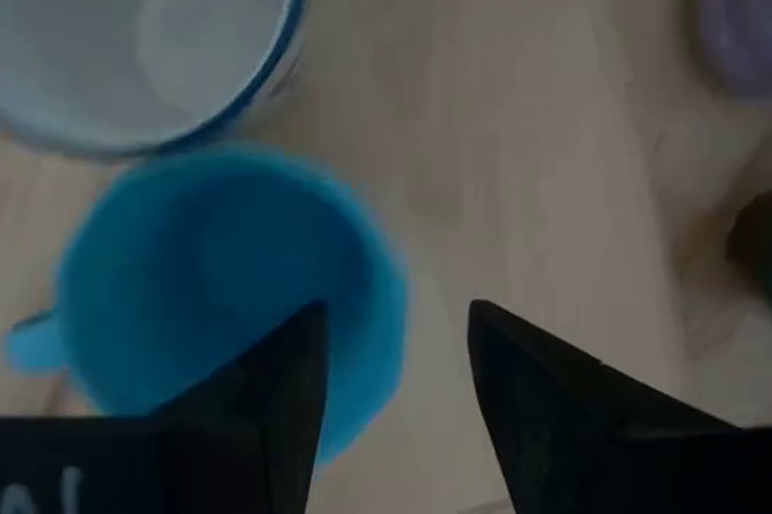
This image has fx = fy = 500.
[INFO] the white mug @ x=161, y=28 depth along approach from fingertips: 11.7 cm
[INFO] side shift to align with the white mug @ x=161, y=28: Left 9.0 cm
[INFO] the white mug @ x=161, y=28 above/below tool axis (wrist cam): Up 6.7 cm
